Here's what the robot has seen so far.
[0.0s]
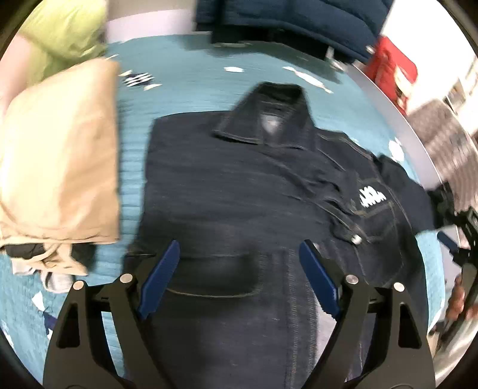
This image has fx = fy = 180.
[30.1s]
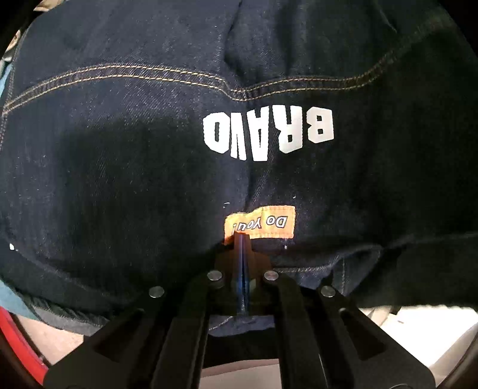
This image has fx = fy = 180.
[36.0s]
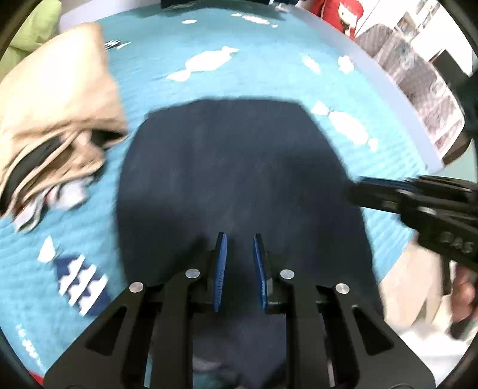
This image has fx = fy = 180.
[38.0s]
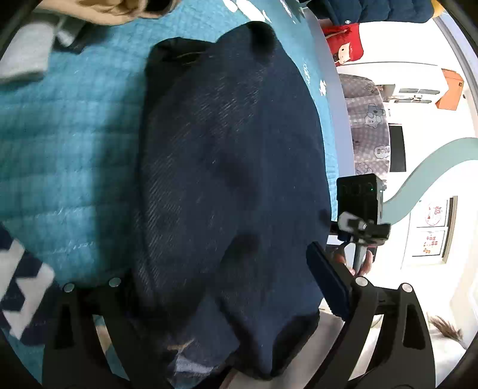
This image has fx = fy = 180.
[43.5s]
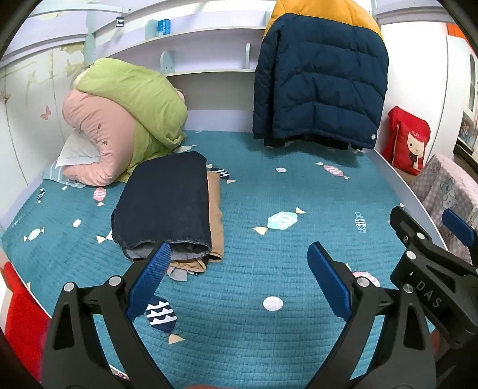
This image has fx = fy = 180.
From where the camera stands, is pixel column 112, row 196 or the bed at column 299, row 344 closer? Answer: the bed at column 299, row 344
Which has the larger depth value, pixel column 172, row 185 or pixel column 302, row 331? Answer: pixel column 172, row 185
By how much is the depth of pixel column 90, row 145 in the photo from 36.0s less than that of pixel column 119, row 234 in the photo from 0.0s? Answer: 0.047 meters
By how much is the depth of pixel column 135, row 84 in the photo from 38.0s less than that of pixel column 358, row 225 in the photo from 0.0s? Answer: 0.150 meters
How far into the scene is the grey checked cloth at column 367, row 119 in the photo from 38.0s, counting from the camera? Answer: 0.572 meters
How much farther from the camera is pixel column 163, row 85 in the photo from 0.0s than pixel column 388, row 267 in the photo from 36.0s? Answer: 0.128 meters
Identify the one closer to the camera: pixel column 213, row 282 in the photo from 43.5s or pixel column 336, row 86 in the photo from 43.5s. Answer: pixel column 213, row 282 in the photo from 43.5s
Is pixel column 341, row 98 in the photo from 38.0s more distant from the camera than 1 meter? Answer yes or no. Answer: no
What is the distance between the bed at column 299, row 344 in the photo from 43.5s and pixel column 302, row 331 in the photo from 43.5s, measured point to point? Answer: 0.030 meters
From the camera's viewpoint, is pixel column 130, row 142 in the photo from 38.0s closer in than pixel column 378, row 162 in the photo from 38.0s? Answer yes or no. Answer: yes
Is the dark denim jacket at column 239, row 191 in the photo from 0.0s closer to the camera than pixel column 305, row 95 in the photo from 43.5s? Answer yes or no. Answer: yes
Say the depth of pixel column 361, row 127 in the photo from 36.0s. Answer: 0.316 meters
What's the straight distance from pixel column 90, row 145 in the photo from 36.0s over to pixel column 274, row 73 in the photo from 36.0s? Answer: 0.351 meters
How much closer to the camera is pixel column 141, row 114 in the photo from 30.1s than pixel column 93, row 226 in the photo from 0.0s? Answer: 0.049 meters
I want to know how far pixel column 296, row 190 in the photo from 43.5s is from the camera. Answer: 0.651 meters
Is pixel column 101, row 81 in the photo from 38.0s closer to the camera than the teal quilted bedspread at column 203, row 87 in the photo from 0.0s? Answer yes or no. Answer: yes
